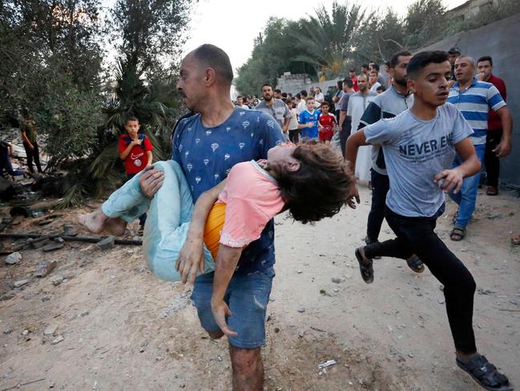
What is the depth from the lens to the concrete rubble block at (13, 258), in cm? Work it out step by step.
Edges: (5, 258), (21, 258)
Real size across the view ≈ 21.9 cm
Size in pixels = 21 - 5 = 16 px
Focal length ≈ 340 px
Depth = focal length × real size / size in pixels = 340 × 21.9 / 16 = 465.4 cm
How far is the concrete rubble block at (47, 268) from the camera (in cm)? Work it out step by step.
Edges: (35, 277), (55, 260)
Real size across the view ≈ 33.2 cm
Size in pixels = √((55 - 35)² + (277 - 260)²) = 26 px
Depth = focal length × real size / size in pixels = 340 × 33.2 / 26 = 434.2 cm
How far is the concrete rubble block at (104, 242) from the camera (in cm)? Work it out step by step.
Edges: (97, 248), (115, 238)
Real size across the view ≈ 29.6 cm
Size in pixels = √((115 - 97)² + (248 - 238)²) = 21 px
Depth = focal length × real size / size in pixels = 340 × 29.6 / 21 = 479.2 cm
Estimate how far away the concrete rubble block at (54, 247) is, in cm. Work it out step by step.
Edges: (41, 249), (64, 243)
Real size across the view ≈ 34.6 cm
Size in pixels = √((64 - 41)² + (249 - 243)²) = 24 px
Depth = focal length × real size / size in pixels = 340 × 34.6 / 24 = 490.2 cm
